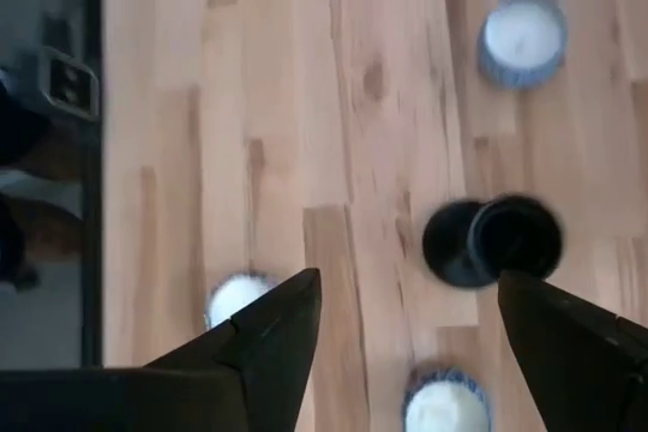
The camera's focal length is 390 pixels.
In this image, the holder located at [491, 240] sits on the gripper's right.
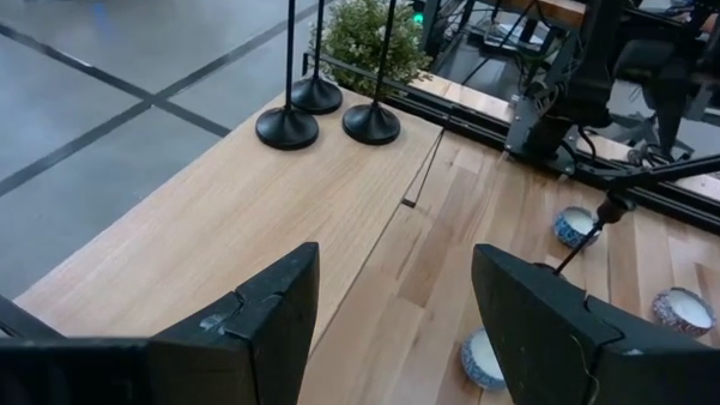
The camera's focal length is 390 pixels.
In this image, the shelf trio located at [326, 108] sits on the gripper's left.
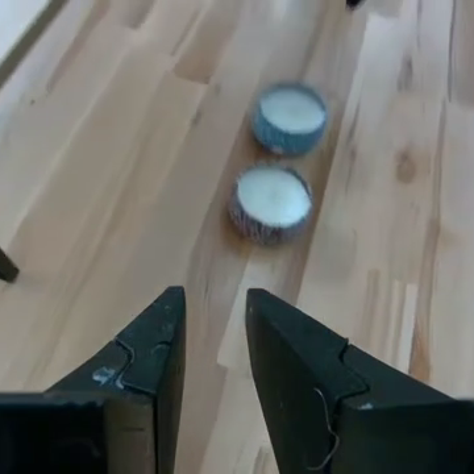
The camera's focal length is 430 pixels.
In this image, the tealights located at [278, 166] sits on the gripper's right.
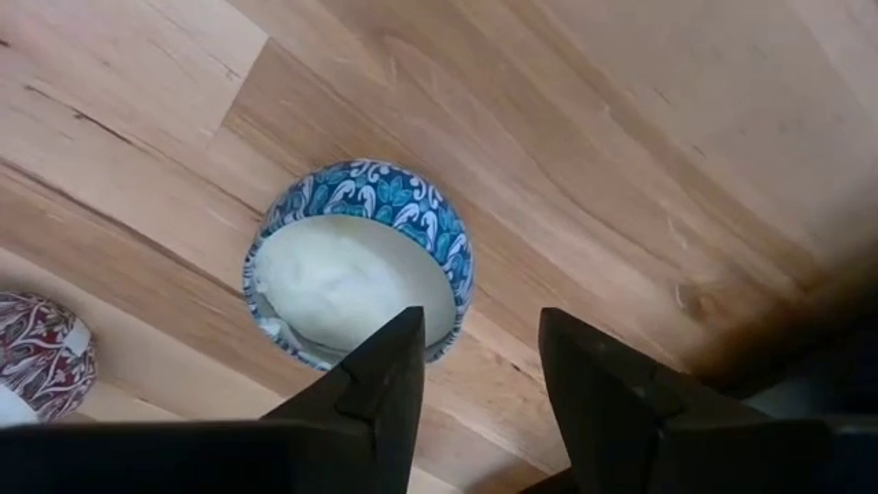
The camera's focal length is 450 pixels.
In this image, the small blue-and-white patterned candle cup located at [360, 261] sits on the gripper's left.
